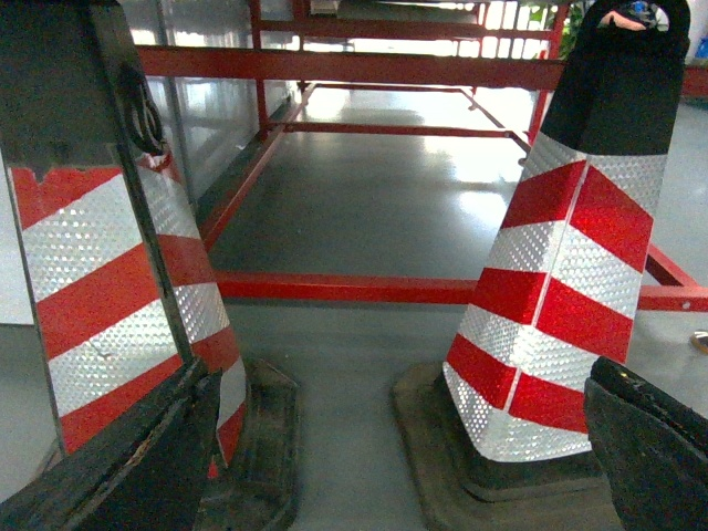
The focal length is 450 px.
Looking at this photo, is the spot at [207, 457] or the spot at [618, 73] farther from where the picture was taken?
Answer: spot at [618, 73]
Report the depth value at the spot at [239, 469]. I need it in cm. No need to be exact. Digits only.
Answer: 62
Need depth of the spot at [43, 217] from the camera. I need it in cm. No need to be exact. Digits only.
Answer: 40
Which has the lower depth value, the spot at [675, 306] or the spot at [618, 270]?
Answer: spot at [618, 270]
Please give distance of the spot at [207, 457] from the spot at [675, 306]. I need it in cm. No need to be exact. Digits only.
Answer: 106
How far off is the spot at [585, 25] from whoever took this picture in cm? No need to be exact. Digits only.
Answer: 46
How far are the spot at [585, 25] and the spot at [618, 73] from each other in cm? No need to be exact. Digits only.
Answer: 7
